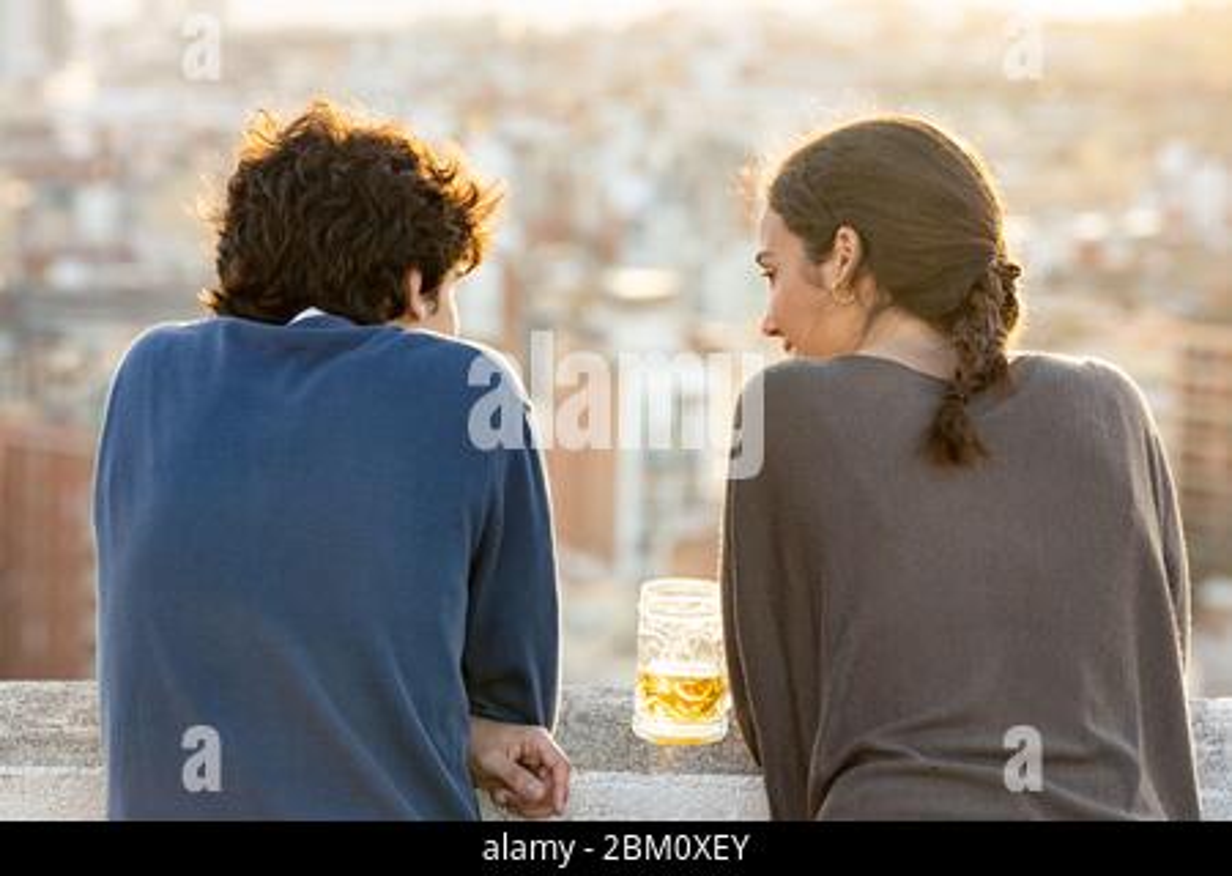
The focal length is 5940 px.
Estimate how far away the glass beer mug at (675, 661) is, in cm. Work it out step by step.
Edges: (681, 577), (681, 745)
Physical span ≈ 12.7 cm
Span in the image = 745 - 577 = 168 px
Distance from the camera = focal length · physical span / span in the image = 5940 · 12.7 / 168 = 449.0 cm
